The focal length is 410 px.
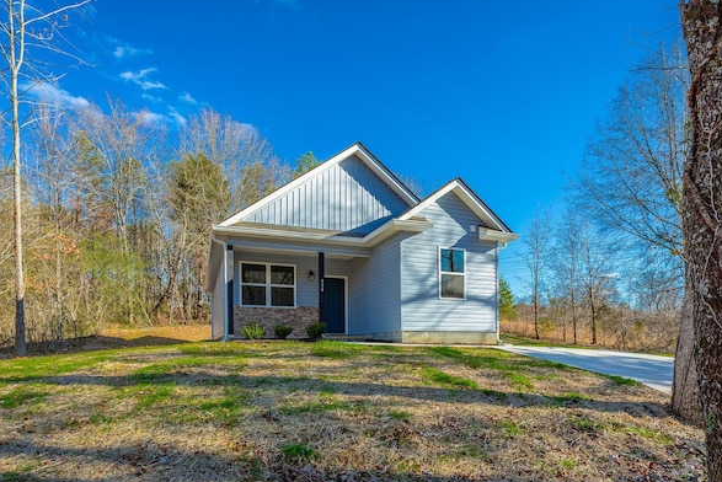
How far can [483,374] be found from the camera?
6.64 m

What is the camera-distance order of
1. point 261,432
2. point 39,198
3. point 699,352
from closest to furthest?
point 699,352 < point 261,432 < point 39,198

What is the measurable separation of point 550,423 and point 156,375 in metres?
5.20

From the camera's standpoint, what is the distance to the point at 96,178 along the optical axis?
2193 cm

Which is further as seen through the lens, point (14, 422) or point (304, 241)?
point (304, 241)

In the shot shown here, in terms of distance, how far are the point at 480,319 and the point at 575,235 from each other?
14898mm

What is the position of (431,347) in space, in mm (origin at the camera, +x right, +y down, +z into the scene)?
(1590, 2417, 9336)

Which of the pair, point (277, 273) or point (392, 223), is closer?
point (392, 223)

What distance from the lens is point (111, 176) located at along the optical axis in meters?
23.0

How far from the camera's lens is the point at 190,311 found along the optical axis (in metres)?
23.1

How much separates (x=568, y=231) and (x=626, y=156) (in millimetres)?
8397

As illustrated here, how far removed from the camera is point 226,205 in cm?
2400

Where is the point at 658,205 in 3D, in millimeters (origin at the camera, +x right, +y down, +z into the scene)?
(10721, -1260, 15032)

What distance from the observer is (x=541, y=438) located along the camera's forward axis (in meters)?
4.50

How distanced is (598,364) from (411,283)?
4.52 m

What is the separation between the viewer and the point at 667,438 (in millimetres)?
4824

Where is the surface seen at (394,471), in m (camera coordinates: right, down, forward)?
(0.30, 2.06, 3.66)

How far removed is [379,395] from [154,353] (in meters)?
4.87

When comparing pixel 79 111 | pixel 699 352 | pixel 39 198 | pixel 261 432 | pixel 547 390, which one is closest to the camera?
pixel 699 352

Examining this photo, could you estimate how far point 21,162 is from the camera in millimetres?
11063

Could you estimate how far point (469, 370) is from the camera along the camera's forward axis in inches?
269

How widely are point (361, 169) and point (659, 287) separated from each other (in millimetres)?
12117

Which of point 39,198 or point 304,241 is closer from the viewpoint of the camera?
point 304,241
